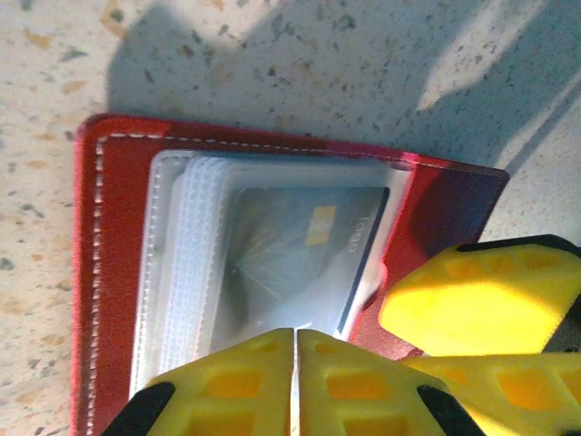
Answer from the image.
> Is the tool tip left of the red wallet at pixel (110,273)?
no
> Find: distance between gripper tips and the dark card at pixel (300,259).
2.3 cm in a straight line.
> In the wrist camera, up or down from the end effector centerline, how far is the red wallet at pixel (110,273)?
Should be 3.1 cm up.
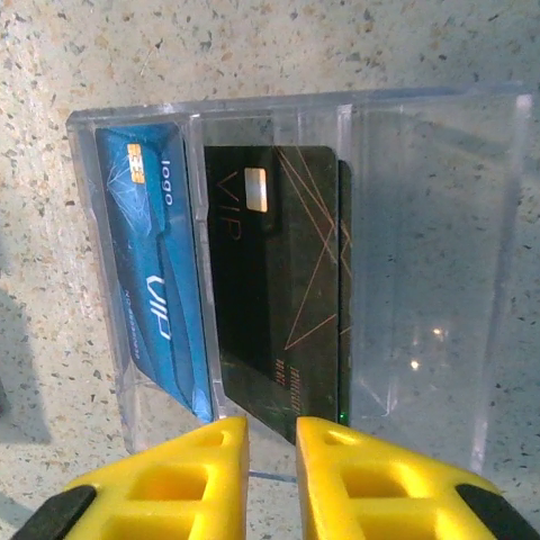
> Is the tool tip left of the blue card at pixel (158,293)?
no
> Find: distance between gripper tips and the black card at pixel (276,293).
3.9 cm in a straight line.
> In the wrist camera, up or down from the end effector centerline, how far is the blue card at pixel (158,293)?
Should be 0.7 cm up.
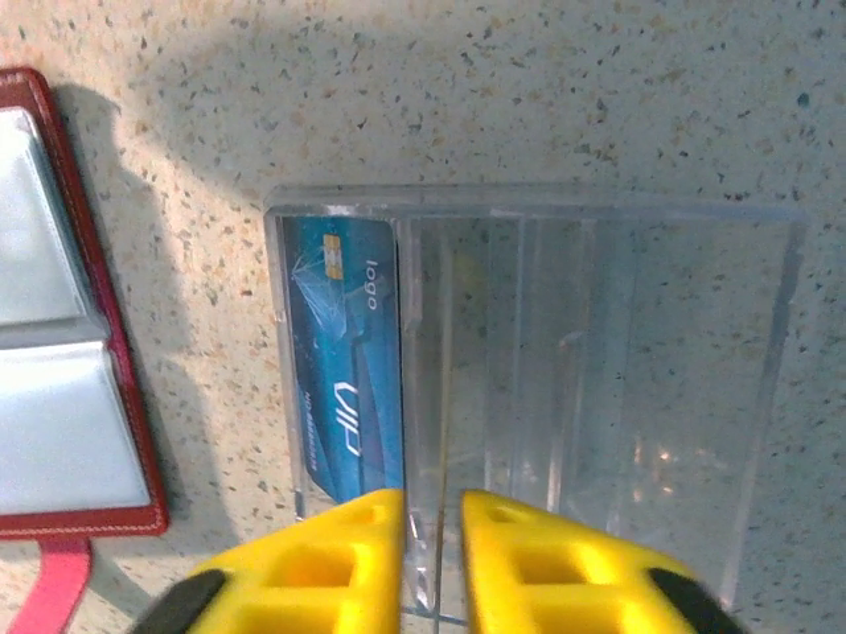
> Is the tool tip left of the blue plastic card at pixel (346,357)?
no
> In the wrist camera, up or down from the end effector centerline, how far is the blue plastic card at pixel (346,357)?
Should be 0.5 cm up.
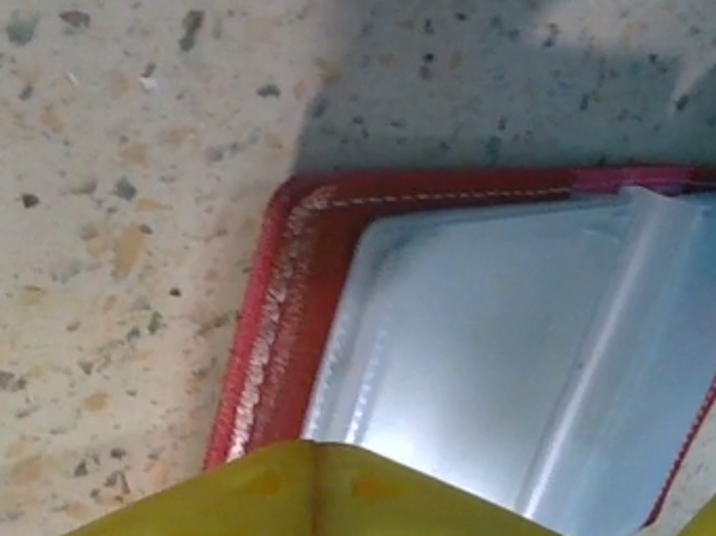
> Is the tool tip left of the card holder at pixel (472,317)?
yes
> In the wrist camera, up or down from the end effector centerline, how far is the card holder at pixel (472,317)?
Should be 0.3 cm up.
